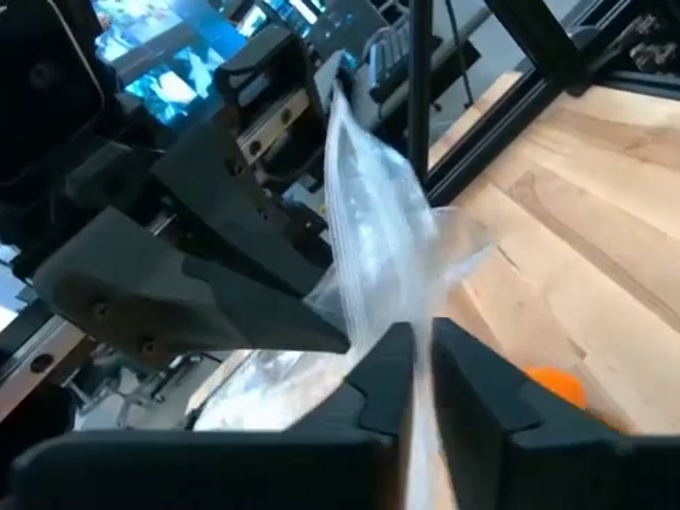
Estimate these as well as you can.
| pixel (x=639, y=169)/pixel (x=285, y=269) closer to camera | Pixel (x=285, y=269). |
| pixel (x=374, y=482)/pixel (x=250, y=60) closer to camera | Pixel (x=374, y=482). |
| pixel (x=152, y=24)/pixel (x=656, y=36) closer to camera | Pixel (x=656, y=36). |
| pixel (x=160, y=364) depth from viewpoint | 16 cm. |
